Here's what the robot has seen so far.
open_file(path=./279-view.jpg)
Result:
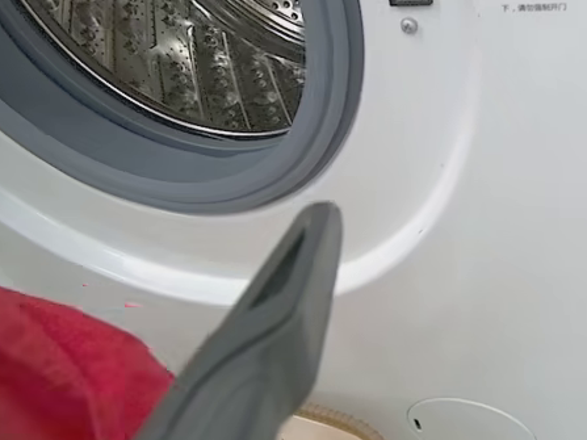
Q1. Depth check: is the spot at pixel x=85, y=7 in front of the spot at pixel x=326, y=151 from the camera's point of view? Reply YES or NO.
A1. NO

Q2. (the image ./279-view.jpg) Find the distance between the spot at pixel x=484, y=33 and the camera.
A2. 11.3 inches

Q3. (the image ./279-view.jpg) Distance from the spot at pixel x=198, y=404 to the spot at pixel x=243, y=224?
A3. 16.6 inches

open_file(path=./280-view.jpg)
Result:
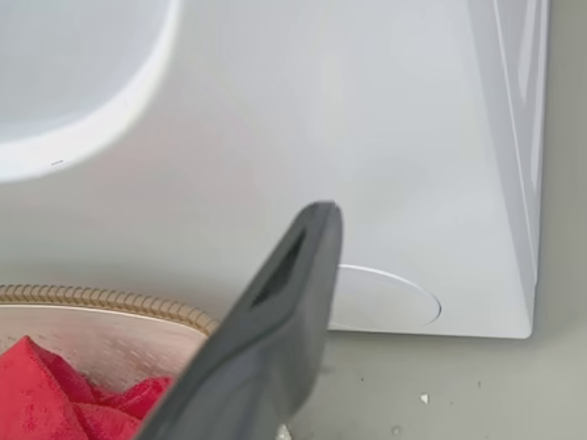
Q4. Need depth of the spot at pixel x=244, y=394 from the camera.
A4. 3.1 inches

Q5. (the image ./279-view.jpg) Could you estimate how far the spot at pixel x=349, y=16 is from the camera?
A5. 13.4 inches

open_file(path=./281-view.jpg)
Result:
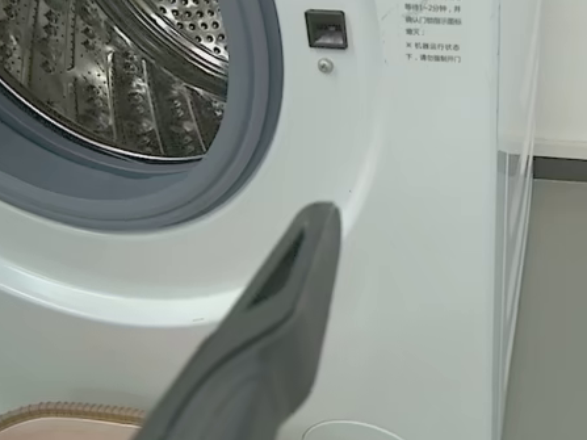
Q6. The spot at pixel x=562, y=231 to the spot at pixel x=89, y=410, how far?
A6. 25.8 inches

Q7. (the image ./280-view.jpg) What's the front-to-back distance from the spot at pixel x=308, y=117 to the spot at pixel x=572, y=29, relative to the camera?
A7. 13.8 inches

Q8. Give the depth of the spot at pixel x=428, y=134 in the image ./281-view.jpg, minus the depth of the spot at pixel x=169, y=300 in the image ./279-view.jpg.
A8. -8.5 inches

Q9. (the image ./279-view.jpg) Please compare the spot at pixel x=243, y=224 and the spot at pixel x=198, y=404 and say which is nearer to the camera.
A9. The spot at pixel x=198, y=404

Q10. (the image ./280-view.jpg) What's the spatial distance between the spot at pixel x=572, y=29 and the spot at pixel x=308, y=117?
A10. 18.9 inches

